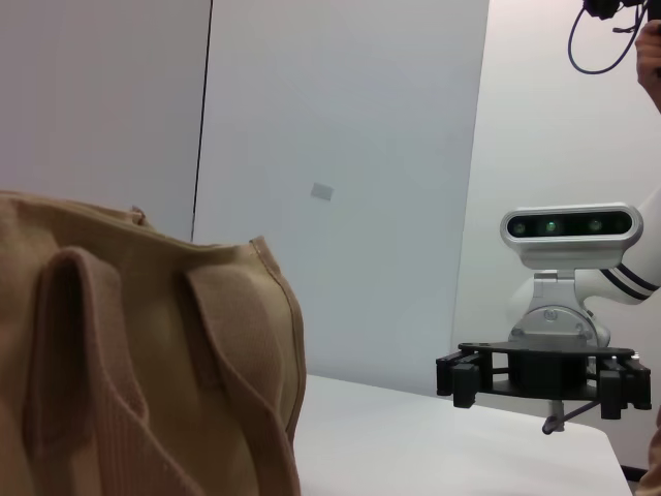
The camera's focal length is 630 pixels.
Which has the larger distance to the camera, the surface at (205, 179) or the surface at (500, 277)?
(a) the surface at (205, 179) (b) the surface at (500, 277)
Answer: (b)
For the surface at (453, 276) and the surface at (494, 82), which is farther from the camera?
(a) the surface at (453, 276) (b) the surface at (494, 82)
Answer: (b)
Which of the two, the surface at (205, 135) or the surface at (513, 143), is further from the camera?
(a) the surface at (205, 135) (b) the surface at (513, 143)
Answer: (b)
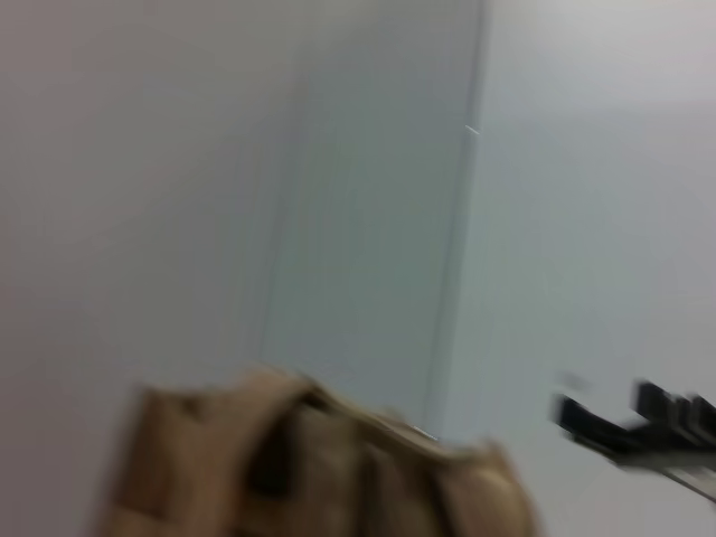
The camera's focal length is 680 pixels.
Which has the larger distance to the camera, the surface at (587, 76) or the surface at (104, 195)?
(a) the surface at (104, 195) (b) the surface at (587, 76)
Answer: (b)
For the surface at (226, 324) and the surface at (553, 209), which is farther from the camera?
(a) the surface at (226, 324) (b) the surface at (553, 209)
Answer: (b)
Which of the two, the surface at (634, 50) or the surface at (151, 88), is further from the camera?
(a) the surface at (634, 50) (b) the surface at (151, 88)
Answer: (a)
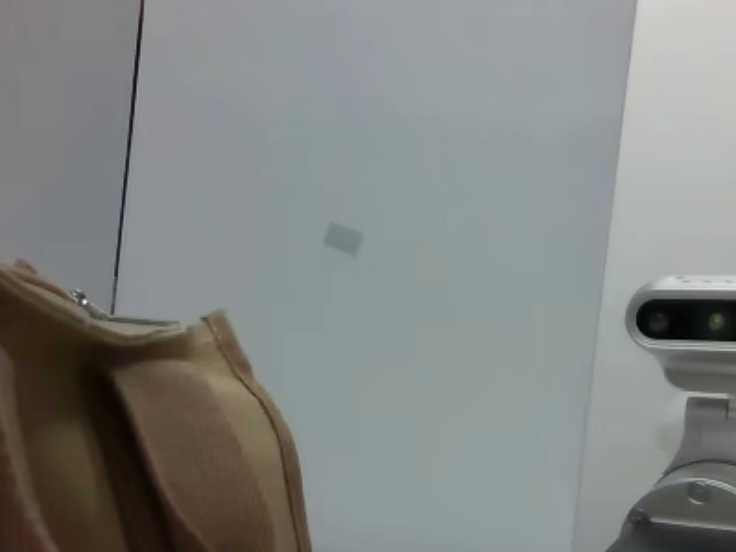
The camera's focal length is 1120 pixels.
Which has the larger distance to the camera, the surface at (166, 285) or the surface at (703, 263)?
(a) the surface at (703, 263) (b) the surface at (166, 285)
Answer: (a)
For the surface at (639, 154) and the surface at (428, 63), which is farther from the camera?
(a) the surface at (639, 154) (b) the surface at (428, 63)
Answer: (a)
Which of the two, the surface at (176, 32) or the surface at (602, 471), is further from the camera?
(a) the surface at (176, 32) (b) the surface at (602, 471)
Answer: (b)
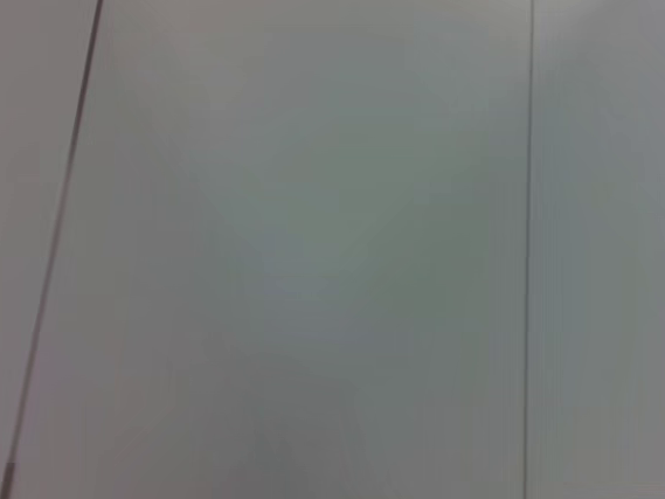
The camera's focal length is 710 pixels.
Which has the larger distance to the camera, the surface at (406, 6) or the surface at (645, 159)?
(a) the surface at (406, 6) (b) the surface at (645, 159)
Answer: (b)
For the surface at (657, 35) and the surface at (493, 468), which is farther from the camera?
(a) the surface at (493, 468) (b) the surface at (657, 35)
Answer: (b)
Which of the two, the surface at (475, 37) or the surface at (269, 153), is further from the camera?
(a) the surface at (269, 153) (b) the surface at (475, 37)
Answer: (b)
